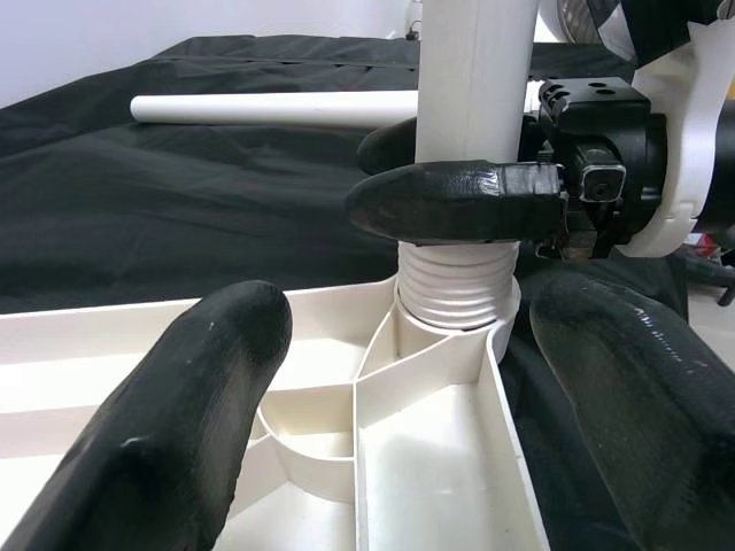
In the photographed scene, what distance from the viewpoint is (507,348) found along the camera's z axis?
0.208 m

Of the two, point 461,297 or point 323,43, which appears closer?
point 461,297

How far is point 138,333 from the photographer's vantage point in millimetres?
209

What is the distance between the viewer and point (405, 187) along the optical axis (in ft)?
0.513

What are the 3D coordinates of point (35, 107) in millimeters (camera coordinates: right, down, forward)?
(-327, -162, 447)

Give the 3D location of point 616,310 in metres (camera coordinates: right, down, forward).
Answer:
(0.039, 0.006, 0.074)

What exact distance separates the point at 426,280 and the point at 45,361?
178 millimetres

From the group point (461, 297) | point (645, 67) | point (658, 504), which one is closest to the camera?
point (658, 504)

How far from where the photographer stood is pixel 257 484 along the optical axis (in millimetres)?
159

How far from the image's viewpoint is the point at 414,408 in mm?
184

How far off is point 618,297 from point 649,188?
90mm

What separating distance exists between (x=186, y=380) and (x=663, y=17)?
6.05 inches

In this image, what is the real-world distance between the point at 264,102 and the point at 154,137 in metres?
0.097

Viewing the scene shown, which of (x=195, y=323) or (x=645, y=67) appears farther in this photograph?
(x=645, y=67)

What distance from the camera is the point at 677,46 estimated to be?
0.131 meters

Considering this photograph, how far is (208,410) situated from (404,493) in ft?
0.388

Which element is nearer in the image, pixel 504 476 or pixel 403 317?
pixel 504 476

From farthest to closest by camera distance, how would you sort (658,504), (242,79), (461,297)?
(242,79)
(461,297)
(658,504)

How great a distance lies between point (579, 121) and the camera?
0.148 meters

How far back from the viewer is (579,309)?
0.083 metres

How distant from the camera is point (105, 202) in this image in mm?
305

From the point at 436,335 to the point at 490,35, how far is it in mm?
108

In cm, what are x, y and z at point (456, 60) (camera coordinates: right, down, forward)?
(2.6, -6.7, 14.5)
